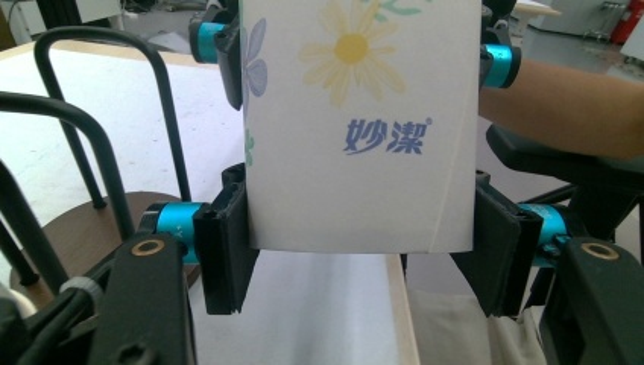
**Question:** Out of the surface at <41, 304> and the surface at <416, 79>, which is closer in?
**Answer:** the surface at <416, 79>

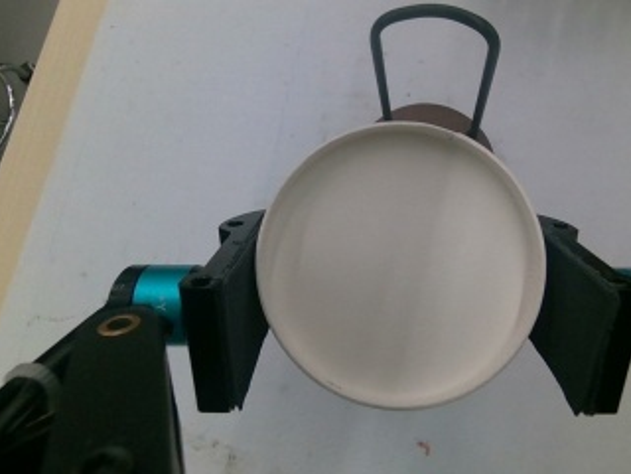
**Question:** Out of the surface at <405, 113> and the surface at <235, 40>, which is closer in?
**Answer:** the surface at <405, 113>

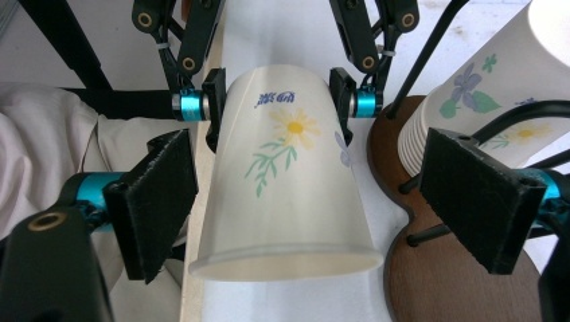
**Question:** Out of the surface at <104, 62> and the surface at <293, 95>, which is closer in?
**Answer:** the surface at <293, 95>

